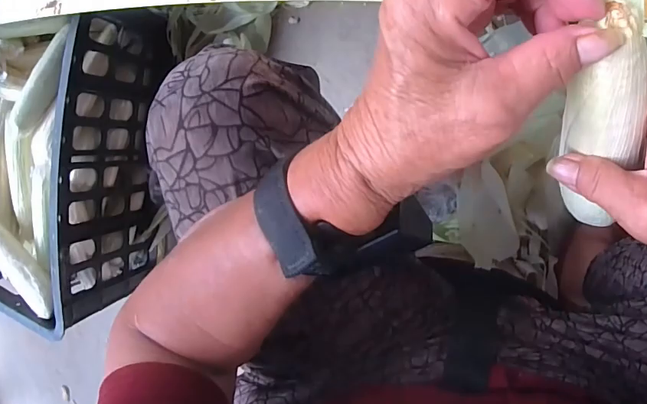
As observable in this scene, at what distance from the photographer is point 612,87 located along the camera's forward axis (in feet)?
0.526

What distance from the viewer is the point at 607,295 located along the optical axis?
442mm

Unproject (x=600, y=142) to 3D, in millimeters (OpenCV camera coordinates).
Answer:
(128, -26, 191)

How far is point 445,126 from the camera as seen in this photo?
0.159m

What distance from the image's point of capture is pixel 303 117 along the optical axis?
0.915 ft

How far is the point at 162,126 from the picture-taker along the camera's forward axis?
0.832 feet

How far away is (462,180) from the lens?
575mm

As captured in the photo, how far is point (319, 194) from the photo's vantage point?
191 millimetres

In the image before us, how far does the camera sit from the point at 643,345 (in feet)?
0.957

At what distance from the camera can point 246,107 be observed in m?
0.250

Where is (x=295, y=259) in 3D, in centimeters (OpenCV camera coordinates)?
(-1.2, 2.4, 19.7)
